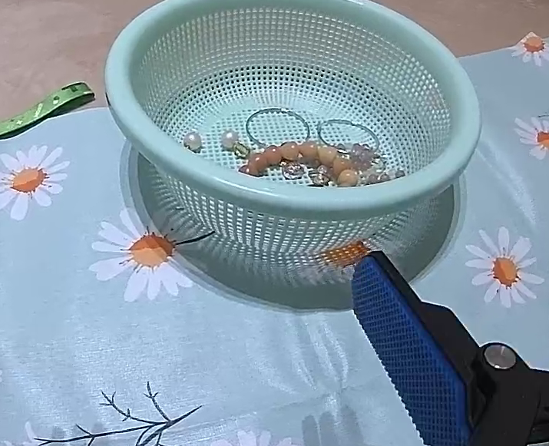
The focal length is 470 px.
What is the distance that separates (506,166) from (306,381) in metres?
0.206

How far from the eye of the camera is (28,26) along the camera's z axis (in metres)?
0.403

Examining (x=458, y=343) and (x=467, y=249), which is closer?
(x=458, y=343)

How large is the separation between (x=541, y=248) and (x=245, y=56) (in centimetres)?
25.0

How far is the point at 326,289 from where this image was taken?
246mm

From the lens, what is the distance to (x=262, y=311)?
0.234m

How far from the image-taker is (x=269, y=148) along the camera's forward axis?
0.295 meters

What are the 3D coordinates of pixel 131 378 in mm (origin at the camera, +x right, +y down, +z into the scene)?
(-61, 73, 203)

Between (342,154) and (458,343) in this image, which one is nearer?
(458,343)

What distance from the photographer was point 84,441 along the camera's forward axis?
18.0cm

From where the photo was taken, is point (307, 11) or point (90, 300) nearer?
point (90, 300)

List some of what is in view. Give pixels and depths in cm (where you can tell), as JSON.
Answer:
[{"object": "orange bead bracelet", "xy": [296, 156]}, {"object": "mint basket", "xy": [461, 116], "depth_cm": 23.5}]

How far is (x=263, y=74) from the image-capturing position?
1.131 ft

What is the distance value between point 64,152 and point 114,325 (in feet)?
0.431

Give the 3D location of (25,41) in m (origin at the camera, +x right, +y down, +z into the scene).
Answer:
(-0.235, -0.170, 0.381)

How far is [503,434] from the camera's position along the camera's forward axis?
63mm

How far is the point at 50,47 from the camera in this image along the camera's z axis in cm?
37.2
